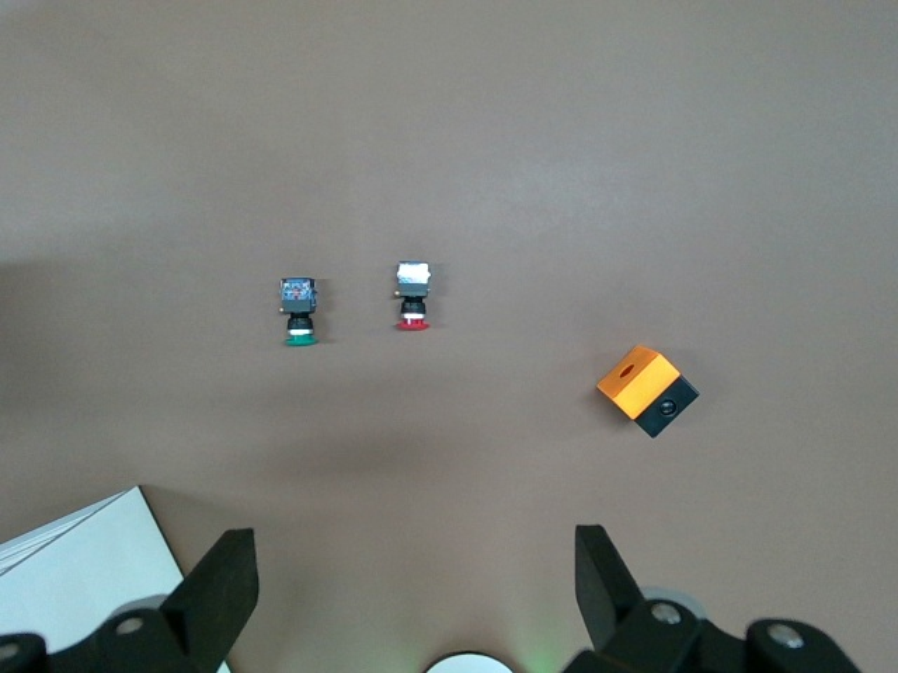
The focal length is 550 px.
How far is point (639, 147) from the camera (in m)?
0.626
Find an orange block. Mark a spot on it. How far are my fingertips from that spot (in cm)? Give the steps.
Where the fingertips would meet: at (416, 536), depth ≈ 16.4 cm
Orange block: at (643, 375), depth ≈ 58.4 cm
Ahead = object depth − fingertip depth = 58.4 − 16.4 = 42.0 cm
Right of the fingertips ≈ 21.7 cm
Down from the fingertips ≈ -2.0 cm
Straight-line distance = √(ahead² + right² + down²) = √(42.0² + 21.7² + (-2.0)²) = 47.3 cm
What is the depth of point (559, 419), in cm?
66.9
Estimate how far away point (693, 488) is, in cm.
67.7
